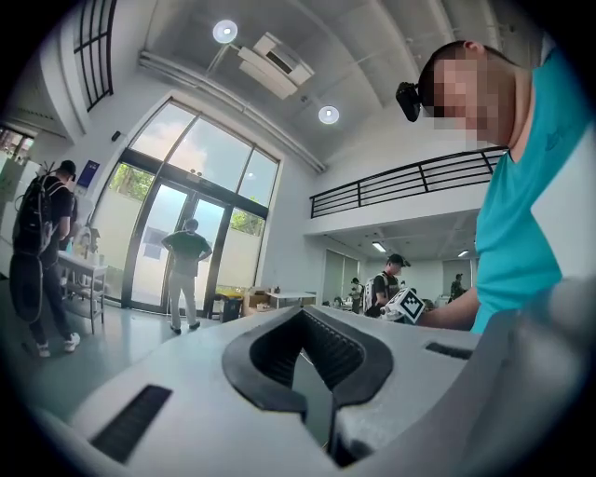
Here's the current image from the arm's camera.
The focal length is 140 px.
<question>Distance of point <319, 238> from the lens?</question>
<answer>Close to 476.4 cm.</answer>
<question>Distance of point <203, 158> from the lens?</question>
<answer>Close to 265.6 cm.</answer>
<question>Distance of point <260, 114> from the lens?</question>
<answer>Close to 291.7 cm.</answer>
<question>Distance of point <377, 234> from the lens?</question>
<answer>Close to 395.8 cm.</answer>
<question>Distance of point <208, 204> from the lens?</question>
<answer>Close to 270.7 cm.</answer>
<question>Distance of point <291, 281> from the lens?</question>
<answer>Close to 374.4 cm.</answer>
